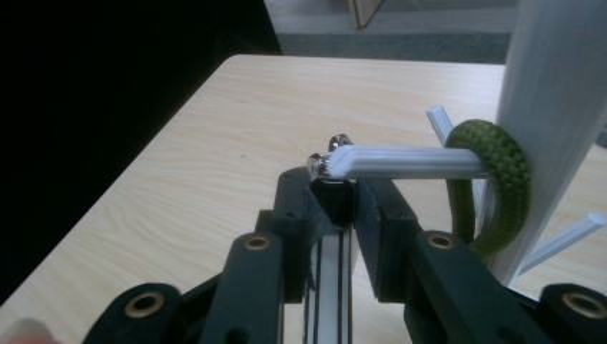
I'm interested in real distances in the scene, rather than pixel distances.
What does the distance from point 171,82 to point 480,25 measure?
4.299ft

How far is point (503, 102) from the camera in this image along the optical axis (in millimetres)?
70

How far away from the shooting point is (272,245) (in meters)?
0.070

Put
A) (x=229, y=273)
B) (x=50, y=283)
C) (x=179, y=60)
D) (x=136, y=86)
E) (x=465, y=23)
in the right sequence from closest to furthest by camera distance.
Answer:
(x=229, y=273) < (x=50, y=283) < (x=136, y=86) < (x=179, y=60) < (x=465, y=23)

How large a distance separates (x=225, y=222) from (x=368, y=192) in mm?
288

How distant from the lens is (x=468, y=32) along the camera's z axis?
1350 millimetres

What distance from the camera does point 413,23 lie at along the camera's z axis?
1.521 metres

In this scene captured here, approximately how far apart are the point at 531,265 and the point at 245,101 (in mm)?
414

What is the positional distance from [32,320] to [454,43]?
156.5cm

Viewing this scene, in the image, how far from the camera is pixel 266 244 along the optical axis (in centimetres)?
7.1

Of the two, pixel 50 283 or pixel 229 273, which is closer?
pixel 229 273

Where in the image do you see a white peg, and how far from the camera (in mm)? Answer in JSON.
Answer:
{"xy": [408, 162], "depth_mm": 59}

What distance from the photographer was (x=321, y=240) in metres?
0.095

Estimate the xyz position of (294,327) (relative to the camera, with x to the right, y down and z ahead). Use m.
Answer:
(-0.007, 0.130, 0.261)

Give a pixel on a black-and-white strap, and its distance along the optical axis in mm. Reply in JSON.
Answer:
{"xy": [329, 285], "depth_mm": 91}

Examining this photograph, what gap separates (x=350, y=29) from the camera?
1682 millimetres

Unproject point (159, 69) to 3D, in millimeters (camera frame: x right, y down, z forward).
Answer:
(-464, -337, 1006)

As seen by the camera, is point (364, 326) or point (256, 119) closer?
point (364, 326)

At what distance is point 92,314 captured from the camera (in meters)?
0.337

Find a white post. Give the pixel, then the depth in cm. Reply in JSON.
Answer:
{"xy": [556, 108], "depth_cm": 5.9}
